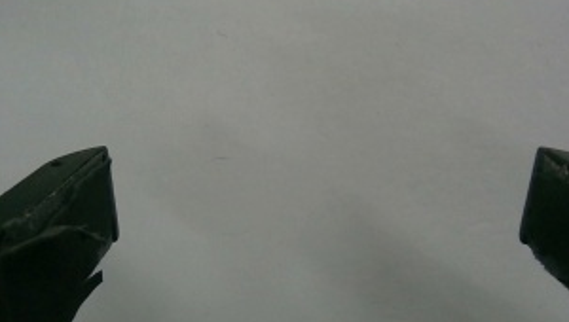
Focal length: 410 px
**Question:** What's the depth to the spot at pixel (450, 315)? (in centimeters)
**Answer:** About 13.5 centimeters.

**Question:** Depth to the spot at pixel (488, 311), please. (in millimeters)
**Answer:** About 134 millimeters.

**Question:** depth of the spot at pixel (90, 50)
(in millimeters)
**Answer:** About 198 millimeters.

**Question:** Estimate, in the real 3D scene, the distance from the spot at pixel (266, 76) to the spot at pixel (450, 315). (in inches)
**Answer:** About 4.5 inches.

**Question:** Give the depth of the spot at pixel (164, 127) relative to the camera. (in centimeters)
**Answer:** About 17.6 centimeters.

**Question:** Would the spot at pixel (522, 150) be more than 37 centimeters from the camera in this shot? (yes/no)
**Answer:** No.

